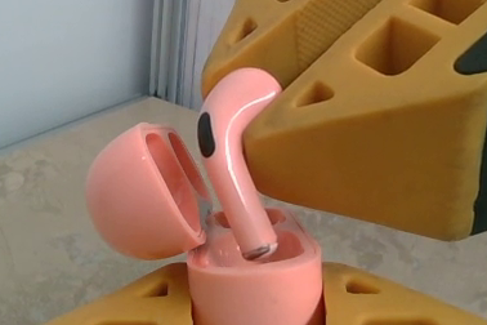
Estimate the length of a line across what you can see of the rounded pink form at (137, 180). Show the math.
Physical span ≈ 2.0 cm
Edge pixels: (116, 138), (175, 255)
Span in pixels = sqrt((175 - 116)^2 + (255 - 138)^2) = 131 px
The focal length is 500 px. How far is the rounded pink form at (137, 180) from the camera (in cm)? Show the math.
Depth = focal length * physical span / span in pixels = 500 * 2.0 / 131 = 7.6 cm
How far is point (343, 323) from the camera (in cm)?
6.8
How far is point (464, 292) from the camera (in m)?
0.511
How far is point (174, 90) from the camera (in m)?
0.955
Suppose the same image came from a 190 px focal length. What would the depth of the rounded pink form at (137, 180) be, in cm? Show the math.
Depth = focal length * physical span / span in pixels = 190 * 2.0 / 131 = 2.9 cm
